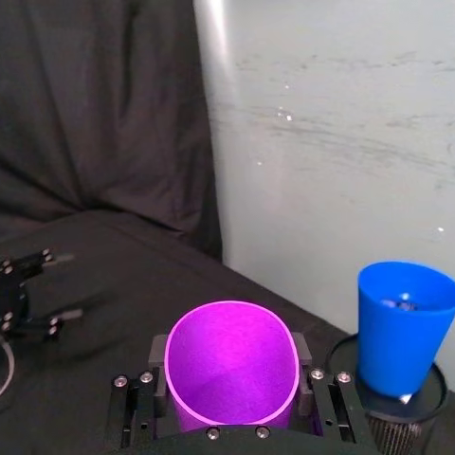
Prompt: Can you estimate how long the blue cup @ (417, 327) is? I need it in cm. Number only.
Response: 9.1

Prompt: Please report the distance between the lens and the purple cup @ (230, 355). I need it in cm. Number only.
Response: 17.1

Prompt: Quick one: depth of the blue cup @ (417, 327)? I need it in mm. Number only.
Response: 226

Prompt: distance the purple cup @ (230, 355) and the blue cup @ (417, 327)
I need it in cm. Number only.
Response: 13.0

